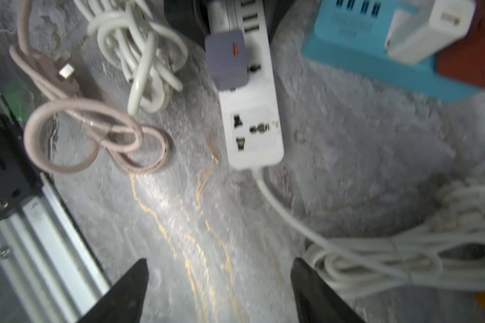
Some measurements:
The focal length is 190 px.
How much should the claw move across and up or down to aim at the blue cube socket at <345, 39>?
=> Right by 10.8 centimeters and up by 10.6 centimeters.
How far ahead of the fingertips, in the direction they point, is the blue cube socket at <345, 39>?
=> 13.3 centimeters.
